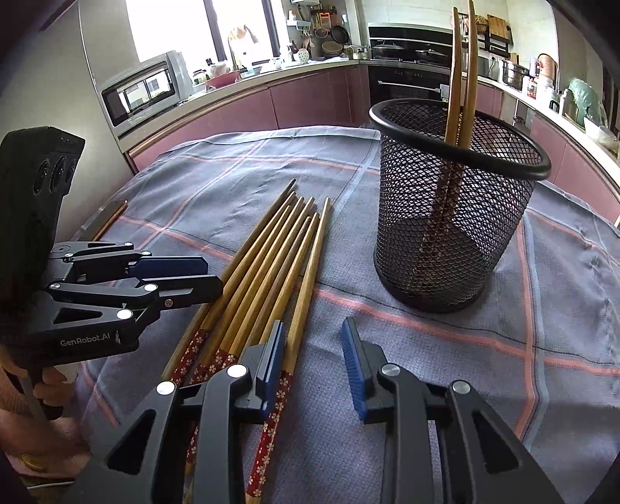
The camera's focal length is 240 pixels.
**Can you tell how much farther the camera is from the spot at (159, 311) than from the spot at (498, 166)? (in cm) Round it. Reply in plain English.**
By about 5 centimetres.

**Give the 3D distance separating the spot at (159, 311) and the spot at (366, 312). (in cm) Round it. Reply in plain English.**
Roughly 11 centimetres in a straight line.

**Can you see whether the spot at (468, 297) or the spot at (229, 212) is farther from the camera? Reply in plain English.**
The spot at (229, 212) is the more distant one.

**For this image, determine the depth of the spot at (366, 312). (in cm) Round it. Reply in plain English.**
It's 13 centimetres away.

